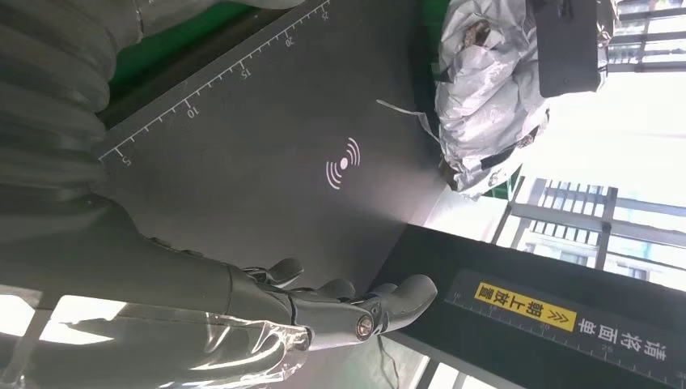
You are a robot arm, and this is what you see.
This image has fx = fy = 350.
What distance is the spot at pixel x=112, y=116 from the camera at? The spot at pixel x=112, y=116 sits about 18.6 cm away.
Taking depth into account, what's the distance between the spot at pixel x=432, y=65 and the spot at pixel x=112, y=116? I get 40.2 cm.
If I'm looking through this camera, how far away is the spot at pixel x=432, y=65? Depth: 47.2 cm.
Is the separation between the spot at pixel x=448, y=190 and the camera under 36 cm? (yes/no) No
